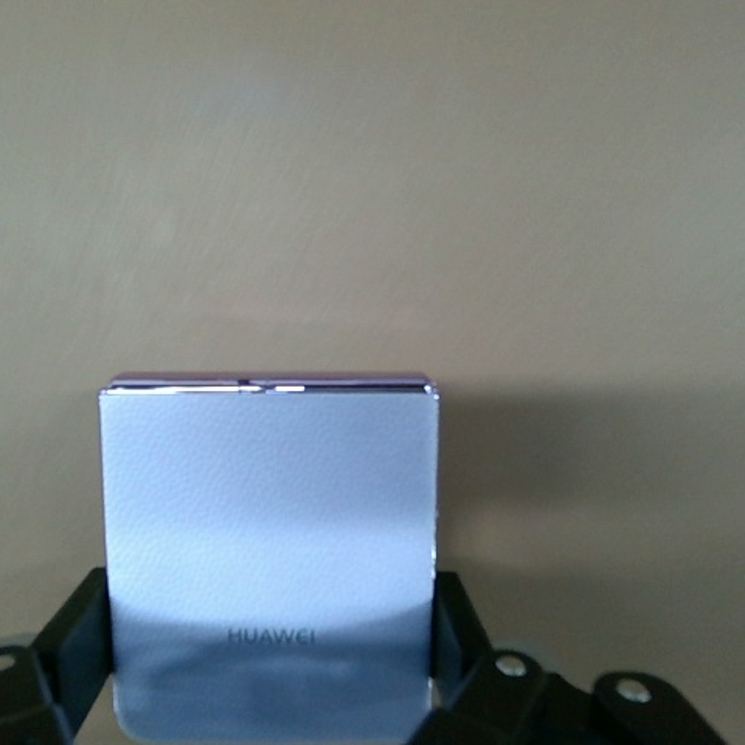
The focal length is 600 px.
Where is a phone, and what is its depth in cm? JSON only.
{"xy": [270, 500], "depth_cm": 13.3}
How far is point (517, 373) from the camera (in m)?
0.169
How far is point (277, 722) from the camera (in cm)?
13.7
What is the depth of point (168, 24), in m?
0.169
